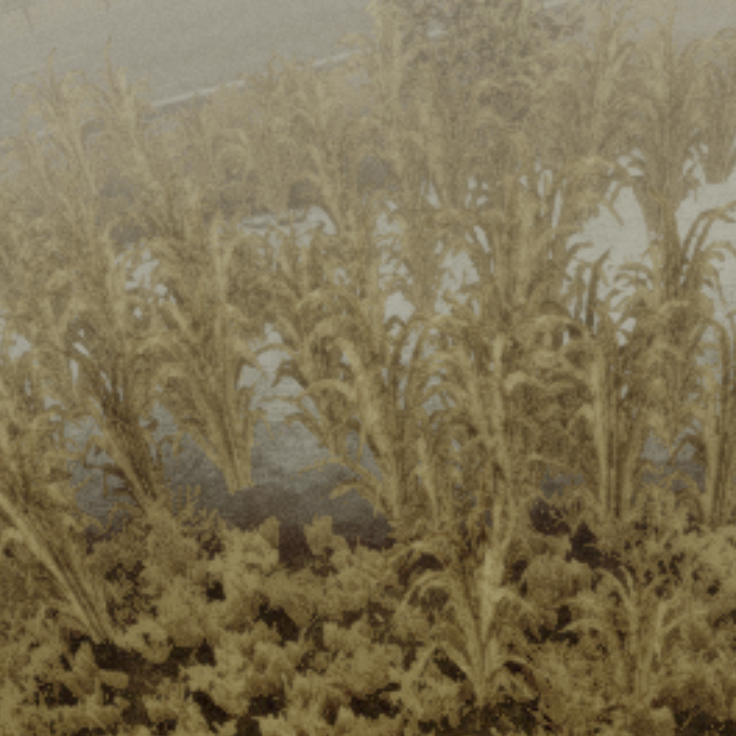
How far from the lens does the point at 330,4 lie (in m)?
16.7

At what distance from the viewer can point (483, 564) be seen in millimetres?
4807

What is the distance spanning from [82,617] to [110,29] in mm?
16357

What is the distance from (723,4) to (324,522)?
9.70 metres

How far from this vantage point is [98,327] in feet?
27.9

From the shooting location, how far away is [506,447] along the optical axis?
20.0 feet

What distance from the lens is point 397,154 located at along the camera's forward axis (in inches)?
396

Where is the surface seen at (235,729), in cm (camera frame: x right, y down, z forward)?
(-77, 212, 493)

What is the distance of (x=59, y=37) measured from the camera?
20.1 meters

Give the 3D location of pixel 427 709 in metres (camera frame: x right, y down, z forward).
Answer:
(0.35, 2.06, 5.28)

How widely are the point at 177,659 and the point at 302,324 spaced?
2618 millimetres

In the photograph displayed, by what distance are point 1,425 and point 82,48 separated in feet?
49.0

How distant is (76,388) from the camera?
8.53 metres

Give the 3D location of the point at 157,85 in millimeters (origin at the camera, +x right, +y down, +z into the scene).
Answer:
(-3679, -4644, 15702)

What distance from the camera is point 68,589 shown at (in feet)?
19.1

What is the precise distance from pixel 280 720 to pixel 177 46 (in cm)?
1457

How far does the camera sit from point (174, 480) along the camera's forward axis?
7.72m
